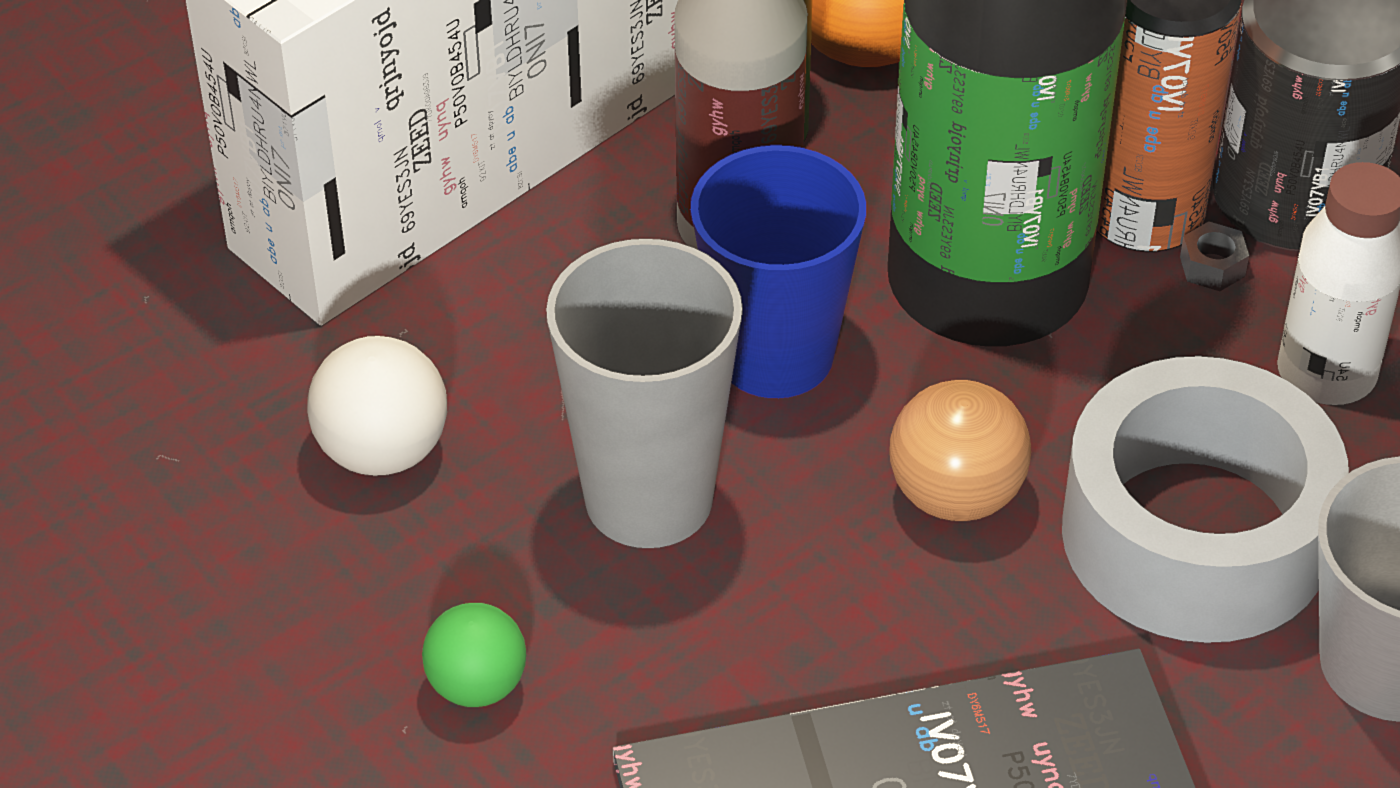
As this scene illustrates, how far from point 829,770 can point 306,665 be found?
211 millimetres

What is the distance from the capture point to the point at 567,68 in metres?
1.342

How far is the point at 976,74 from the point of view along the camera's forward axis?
1.197 metres

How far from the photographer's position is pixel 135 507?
125.3 centimetres

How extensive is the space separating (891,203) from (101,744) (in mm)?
401

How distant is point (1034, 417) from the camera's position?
50.54 inches

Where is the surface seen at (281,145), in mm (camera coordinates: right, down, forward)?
(-170, -101, 1248)

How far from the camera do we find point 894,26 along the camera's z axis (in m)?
1.383

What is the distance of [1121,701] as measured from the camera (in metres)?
1.175

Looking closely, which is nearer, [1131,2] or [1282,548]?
[1282,548]

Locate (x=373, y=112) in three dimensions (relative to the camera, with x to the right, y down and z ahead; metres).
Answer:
(-0.134, -0.116, 1.262)

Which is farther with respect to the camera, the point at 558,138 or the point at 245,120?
the point at 558,138

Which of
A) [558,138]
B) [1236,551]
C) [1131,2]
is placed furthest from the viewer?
[558,138]

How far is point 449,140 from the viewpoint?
4.298 feet

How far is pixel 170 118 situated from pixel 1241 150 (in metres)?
0.483

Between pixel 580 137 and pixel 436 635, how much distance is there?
0.983 feet

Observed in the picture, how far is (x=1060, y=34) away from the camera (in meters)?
1.180
